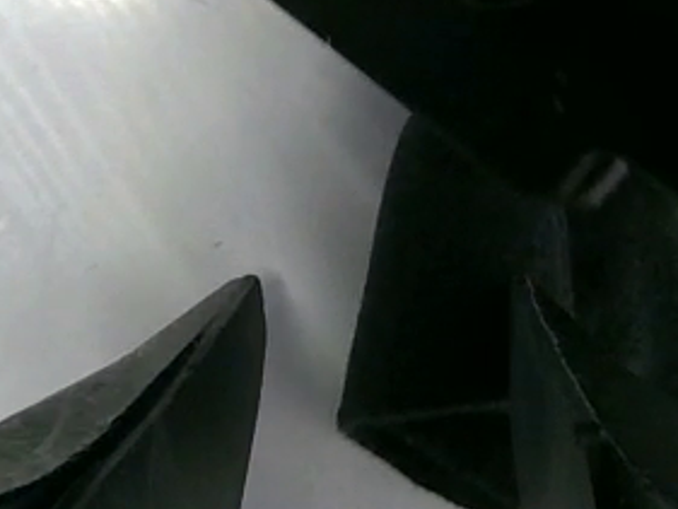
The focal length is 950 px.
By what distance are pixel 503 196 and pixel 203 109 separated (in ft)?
0.17

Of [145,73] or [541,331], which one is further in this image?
[145,73]

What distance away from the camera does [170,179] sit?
159 mm

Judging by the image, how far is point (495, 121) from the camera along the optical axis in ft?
0.22

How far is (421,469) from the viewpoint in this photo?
0.17m

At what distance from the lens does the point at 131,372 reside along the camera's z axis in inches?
4.21

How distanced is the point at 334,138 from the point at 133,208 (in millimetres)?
36

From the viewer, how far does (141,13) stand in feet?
0.52

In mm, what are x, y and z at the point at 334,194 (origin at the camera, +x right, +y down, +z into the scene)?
(-1, -11, 165)

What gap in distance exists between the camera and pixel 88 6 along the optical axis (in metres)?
0.16

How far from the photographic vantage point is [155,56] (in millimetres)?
158

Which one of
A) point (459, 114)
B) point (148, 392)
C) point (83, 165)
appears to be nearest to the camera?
point (459, 114)

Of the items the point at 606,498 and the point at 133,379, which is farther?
the point at 133,379

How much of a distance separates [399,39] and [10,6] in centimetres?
10.5

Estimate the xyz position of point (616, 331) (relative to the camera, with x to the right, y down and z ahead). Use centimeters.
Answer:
(5.0, 1.4, 16.9)

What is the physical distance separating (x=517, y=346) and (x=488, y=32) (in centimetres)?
7.5

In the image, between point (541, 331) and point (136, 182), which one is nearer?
point (541, 331)

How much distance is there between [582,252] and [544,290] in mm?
25

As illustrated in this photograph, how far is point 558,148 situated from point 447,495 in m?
0.11

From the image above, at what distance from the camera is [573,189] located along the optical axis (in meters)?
0.07

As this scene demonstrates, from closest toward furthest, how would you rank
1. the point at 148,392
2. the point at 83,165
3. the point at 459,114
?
the point at 459,114 → the point at 148,392 → the point at 83,165

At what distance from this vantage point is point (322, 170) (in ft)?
0.54

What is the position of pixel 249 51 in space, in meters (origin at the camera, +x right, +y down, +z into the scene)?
(-0.015, -0.035, 0.162)
